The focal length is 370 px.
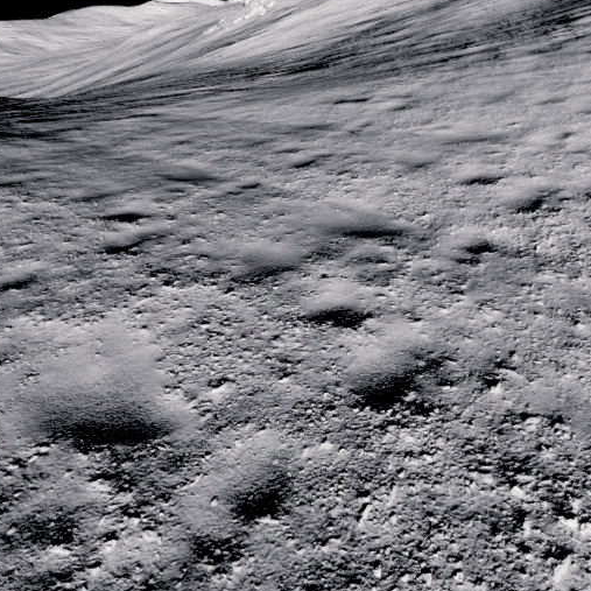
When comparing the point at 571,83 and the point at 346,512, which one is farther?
the point at 571,83

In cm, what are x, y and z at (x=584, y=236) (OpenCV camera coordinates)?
(364, -73, 491)

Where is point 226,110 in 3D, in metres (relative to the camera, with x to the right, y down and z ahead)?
(-2.33, -6.17, 12.84)

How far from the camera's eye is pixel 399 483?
2.51 m

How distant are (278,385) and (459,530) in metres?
1.67

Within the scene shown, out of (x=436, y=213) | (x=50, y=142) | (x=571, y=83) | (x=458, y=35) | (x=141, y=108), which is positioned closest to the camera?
(x=436, y=213)

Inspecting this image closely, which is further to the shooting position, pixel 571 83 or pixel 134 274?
pixel 571 83

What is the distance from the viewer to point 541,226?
5.16m

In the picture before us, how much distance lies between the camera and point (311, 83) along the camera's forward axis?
1531 centimetres

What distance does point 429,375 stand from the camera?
3271 mm

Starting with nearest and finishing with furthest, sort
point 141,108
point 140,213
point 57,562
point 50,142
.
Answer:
point 57,562
point 140,213
point 50,142
point 141,108

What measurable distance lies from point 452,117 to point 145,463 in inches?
373

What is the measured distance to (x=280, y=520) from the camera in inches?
91.8

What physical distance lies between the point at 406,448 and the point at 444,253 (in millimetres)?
2945

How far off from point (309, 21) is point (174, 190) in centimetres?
3589

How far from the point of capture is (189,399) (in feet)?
10.2

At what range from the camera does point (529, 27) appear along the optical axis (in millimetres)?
15027

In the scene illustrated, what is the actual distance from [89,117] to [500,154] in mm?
14380

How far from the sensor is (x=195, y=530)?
2290mm

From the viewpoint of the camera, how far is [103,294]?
430 cm

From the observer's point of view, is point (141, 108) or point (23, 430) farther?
point (141, 108)

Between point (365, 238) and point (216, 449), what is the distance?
355 centimetres

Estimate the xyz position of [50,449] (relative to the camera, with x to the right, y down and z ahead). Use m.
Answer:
(-1.89, 1.19, 2.74)
